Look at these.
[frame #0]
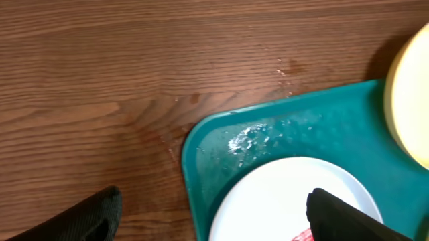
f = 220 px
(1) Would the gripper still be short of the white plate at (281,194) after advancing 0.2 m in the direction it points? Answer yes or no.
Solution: No.
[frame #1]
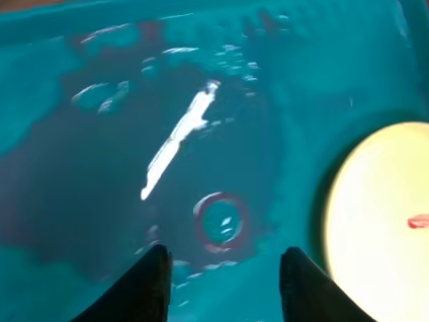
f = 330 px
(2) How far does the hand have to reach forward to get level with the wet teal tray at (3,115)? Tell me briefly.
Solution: About 0.121 m, forward only.
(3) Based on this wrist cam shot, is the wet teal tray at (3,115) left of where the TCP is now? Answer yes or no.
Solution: Yes.
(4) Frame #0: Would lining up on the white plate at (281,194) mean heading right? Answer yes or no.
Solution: Yes.
